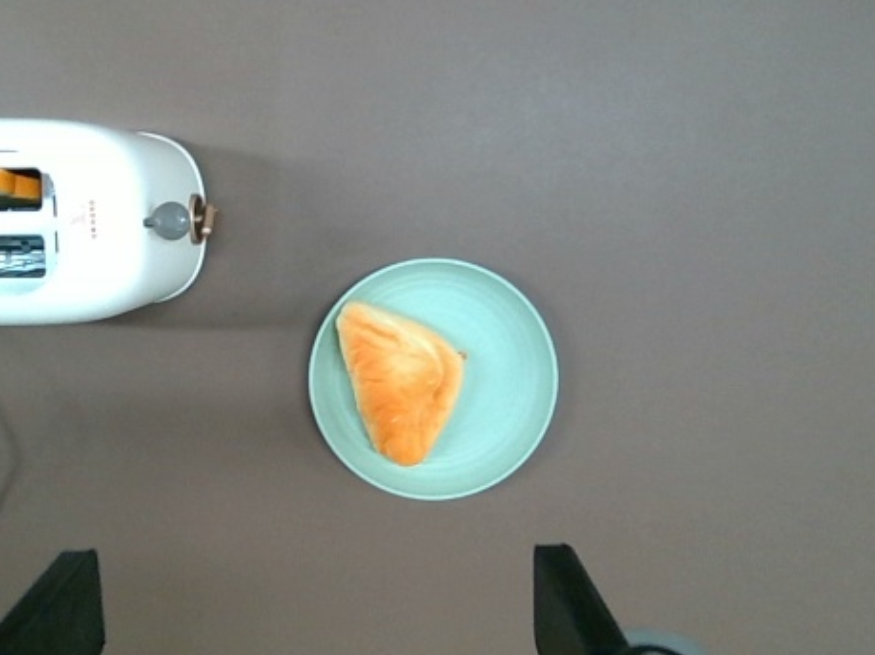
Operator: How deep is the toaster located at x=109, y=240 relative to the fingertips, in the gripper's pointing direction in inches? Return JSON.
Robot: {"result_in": 11.7}
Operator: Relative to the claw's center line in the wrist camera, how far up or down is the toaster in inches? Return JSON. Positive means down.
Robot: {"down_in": -1.8}
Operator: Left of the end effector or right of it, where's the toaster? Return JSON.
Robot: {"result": "left"}
